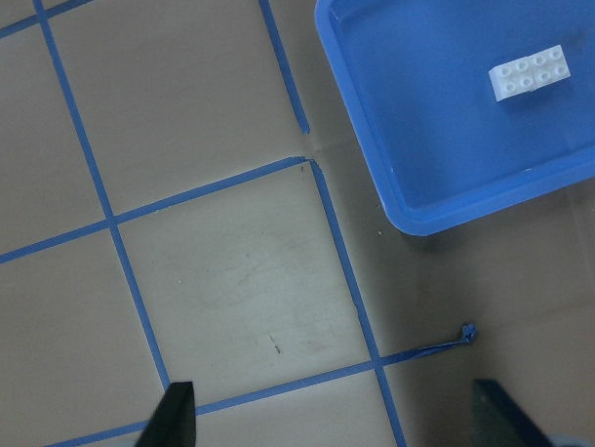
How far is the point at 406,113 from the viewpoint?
0.47 m

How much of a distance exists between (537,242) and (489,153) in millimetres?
106

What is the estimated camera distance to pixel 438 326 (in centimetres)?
48.9

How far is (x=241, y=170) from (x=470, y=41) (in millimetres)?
272

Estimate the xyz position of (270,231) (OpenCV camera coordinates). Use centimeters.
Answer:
(-3.0, 0.9, 50.0)

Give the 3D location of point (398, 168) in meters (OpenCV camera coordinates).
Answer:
(0.107, -0.058, 0.477)

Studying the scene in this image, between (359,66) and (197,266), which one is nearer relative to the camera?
(359,66)

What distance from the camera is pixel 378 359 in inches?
19.65

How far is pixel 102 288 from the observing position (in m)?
0.53

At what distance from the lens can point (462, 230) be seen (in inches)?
18.78

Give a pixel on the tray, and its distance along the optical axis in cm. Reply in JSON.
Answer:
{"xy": [444, 134], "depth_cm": 46.9}

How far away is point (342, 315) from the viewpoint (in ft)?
1.64

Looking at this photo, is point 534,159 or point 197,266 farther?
point 197,266

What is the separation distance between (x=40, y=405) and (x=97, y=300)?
0.15 m

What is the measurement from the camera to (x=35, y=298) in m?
0.54

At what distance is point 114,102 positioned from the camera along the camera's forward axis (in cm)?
50.6

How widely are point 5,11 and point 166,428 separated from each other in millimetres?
574
